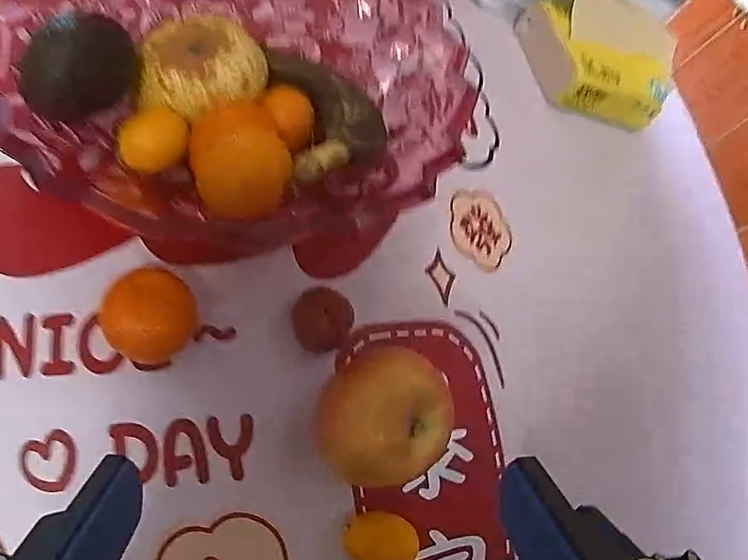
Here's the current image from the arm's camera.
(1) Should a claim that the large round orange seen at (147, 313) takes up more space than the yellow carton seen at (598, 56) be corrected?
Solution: yes
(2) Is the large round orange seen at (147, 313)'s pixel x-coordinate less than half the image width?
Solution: yes
